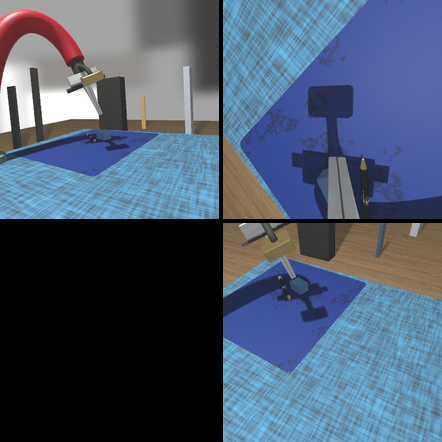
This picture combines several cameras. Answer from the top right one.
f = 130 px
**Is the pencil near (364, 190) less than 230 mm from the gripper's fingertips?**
yes

